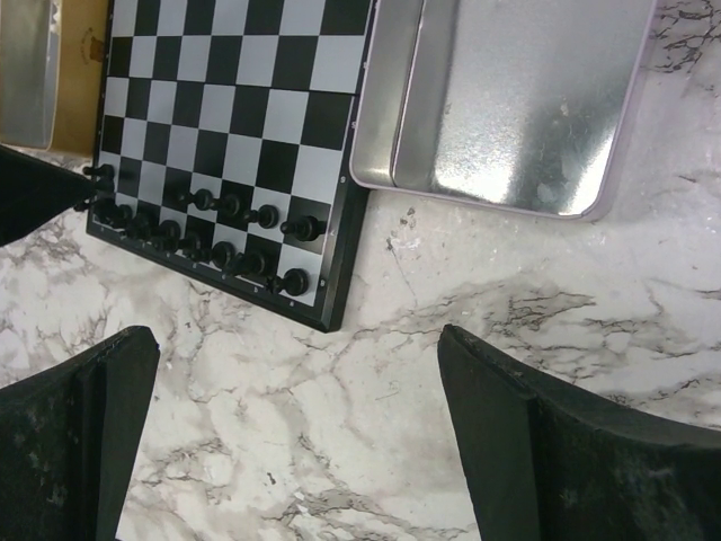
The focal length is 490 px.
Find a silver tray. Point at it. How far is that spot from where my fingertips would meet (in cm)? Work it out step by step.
Where the fingertips would meet: at (295, 335), depth ≈ 14.9 cm
Silver tray: at (497, 107), depth ≈ 24.8 cm
Ahead = object depth − fingertip depth = 24.8 − 14.9 = 9.9 cm
Right of the fingertips ≈ 10.0 cm
Down from the fingertips ≈ -10.4 cm
Distance = √(ahead² + right² + down²) = √(9.9² + 10.0² + (-10.4)²) = 17.5 cm
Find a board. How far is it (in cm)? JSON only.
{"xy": [234, 72], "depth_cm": 33.2}
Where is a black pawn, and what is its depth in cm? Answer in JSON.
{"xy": [304, 228], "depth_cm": 29.9}
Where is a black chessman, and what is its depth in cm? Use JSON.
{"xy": [294, 282], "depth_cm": 30.7}
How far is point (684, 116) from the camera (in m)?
0.21
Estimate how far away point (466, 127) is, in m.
0.26
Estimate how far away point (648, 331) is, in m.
0.22
